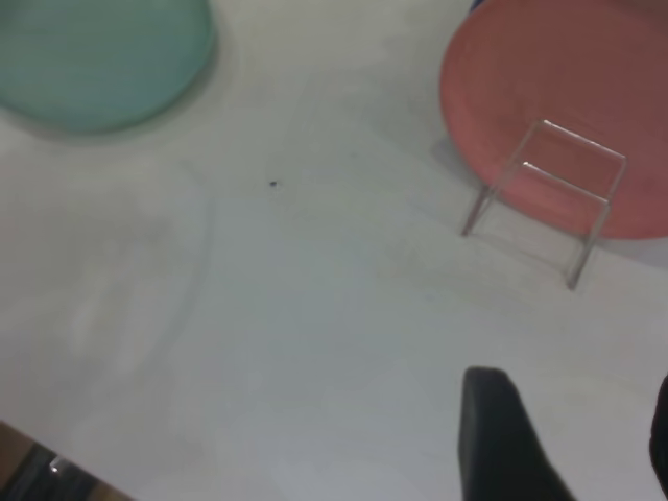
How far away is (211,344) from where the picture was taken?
0.447 metres

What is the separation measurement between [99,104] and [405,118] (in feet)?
0.840

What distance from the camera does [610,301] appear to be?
459 millimetres

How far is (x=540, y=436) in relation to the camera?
0.418 meters

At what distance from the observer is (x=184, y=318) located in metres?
0.456

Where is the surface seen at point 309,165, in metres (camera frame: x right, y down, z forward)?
(-0.015, -0.073, 0.512)

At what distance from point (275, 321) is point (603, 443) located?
23.2cm

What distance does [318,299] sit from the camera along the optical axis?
0.461m

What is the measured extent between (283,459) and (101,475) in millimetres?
116

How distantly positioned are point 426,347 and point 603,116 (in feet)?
0.643

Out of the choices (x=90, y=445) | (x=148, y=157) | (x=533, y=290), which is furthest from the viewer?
(x=148, y=157)

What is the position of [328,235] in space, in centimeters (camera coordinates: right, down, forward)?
(0.0, -1.6, 48.4)

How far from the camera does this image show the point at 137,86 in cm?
54.4

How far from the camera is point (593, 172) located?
45.7 centimetres

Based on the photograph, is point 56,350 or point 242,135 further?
point 242,135

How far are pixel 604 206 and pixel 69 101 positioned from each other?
432mm

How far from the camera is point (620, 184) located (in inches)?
17.67

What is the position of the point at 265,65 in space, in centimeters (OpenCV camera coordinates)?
(-5.5, -16.7, 55.8)

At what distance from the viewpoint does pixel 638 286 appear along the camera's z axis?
46.3 centimetres

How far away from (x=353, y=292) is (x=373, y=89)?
19.0cm

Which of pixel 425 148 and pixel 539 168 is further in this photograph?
pixel 425 148

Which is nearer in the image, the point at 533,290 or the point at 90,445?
the point at 90,445

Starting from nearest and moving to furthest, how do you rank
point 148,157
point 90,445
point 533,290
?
point 90,445, point 533,290, point 148,157
